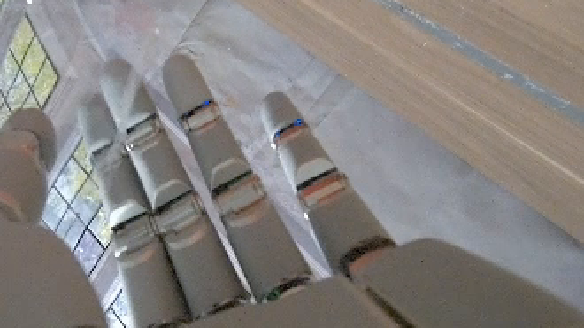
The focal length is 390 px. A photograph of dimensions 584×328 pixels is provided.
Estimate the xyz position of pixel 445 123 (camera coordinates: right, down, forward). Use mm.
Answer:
(152, -36, 496)

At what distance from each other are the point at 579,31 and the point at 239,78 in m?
0.439

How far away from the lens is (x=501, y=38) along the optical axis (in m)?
0.291

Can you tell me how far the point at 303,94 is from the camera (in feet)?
1.995

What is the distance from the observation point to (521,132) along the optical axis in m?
0.391

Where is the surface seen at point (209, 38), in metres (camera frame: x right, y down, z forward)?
(-0.135, -0.184, 0.641)

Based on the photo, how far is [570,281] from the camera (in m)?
0.549

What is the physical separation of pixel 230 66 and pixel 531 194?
1.309 ft

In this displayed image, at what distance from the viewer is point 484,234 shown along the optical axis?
56.0 cm

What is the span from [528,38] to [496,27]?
0.057 feet

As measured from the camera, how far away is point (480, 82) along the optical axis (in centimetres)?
36.0

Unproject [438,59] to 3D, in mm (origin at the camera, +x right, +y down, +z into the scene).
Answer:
(107, -74, 373)

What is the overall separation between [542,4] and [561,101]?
9.0 centimetres

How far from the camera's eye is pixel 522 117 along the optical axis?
368mm

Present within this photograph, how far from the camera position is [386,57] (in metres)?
0.443

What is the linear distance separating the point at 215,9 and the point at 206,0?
22 mm

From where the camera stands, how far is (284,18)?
1.809ft
